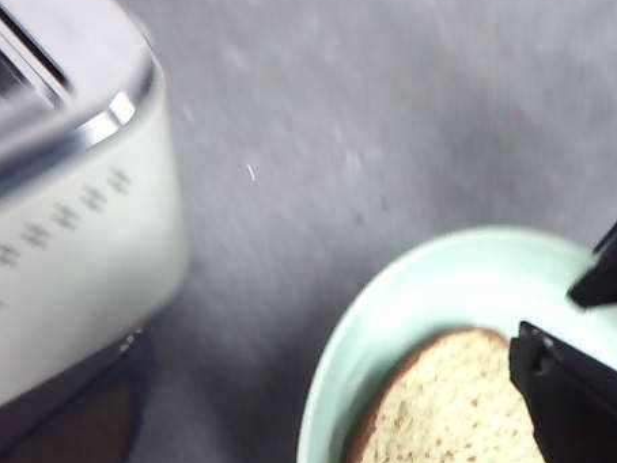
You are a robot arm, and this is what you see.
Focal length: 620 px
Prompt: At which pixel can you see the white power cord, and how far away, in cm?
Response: There isn't a white power cord in this view.

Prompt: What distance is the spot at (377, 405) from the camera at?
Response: Roughly 26.3 centimetres.

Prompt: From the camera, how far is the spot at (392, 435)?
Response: Roughly 25.4 centimetres from the viewpoint.

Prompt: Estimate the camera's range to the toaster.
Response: It's 26.2 centimetres away.

